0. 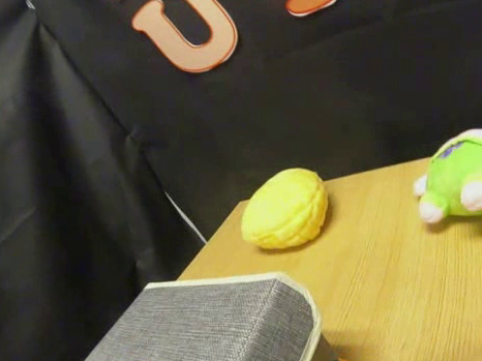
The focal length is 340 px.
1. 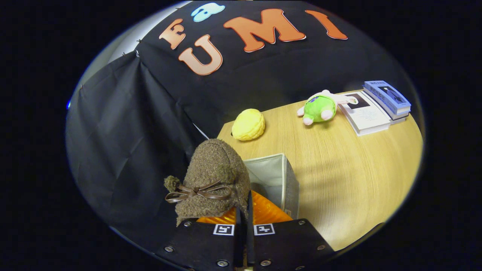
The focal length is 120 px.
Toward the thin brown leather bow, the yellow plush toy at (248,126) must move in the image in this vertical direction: down.
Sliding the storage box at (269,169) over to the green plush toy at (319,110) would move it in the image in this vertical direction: up.
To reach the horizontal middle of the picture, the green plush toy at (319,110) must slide left.
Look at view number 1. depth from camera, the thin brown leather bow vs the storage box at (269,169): closer
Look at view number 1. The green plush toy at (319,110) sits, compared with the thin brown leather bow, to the right in the photo.
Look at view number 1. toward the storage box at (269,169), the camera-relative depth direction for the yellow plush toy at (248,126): closer
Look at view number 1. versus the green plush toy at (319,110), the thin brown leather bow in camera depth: closer
